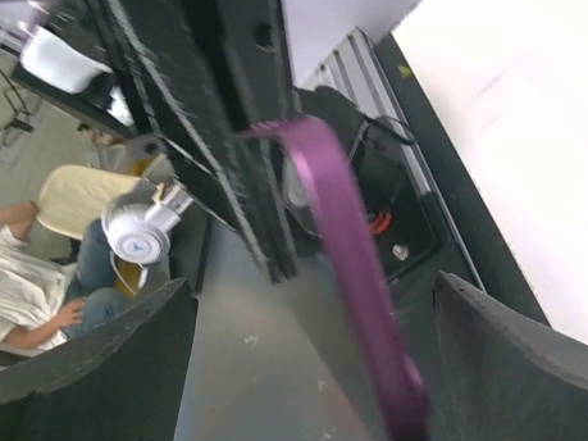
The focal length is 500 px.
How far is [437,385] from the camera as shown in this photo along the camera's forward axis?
373mm

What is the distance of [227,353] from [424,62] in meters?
0.420

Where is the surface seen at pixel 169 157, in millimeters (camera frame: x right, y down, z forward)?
(-53, -27, 218)

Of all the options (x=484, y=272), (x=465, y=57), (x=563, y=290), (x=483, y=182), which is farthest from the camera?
(x=465, y=57)

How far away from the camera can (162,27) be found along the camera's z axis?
16.2cm

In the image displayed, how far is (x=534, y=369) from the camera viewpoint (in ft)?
0.258

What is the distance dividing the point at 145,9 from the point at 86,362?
0.379 ft

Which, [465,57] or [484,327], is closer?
[484,327]

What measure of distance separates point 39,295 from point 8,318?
0.510 ft

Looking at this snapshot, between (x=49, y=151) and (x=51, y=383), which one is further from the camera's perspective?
(x=49, y=151)

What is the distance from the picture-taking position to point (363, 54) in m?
0.673

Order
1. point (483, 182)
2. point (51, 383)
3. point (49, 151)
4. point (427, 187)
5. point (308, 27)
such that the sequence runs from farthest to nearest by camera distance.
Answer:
point (49, 151) → point (308, 27) → point (427, 187) → point (483, 182) → point (51, 383)

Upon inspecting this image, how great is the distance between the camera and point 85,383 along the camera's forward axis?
0.266 feet

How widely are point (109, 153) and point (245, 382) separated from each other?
2.460 m

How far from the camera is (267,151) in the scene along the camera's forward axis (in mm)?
173

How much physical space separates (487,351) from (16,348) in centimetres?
260.0

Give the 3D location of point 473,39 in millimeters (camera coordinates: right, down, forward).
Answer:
(188, -190, 514)

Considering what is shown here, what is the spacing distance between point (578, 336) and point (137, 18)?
31.0 centimetres

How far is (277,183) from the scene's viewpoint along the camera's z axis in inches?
6.97

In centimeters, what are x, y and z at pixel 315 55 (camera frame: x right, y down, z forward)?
(3.4, -24.9, 75.8)

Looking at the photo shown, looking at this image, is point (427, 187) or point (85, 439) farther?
point (427, 187)

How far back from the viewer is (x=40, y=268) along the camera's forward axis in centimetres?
233.2

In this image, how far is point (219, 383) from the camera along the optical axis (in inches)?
23.96
